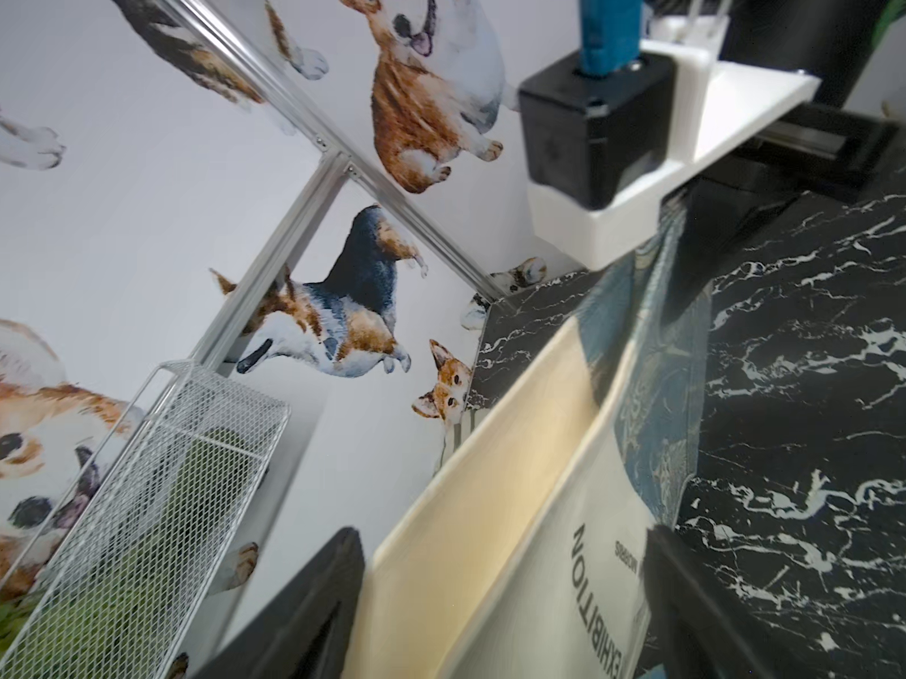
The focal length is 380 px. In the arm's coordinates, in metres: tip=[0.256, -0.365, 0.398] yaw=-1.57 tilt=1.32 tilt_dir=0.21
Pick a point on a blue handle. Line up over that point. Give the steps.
Blue handle: pixel (602, 46)
Where the gripper would land: (805, 673)
Gap right in the picture ≈ 0.070 m, ignoring height (the point only appears left of the landing spot because of the viewpoint)
Gap up in the picture ≈ 0.074 m
Picture right, in the arm's axes = (cos(yaw), sin(yaw)) = (cos(-1.57), sin(-1.57)) = (0.001, -1.000)
Picture up, in the arm's axes = (-sin(yaw), cos(yaw)) = (1.000, 0.001)
Move = gap right × picture right + gap up × picture up = 0.070 × (0.001, -1.000) + 0.074 × (1.000, 0.001) = (0.074, -0.070) m
New position = tip + move = (0.256, -0.365) + (0.074, -0.070) = (0.330, -0.435) m
Length of the move = √(0.074² + (-0.070)²) = 0.102 m
Lined up to begin with (within 0.02 m)? 0.102 ≥ 0.02, so no
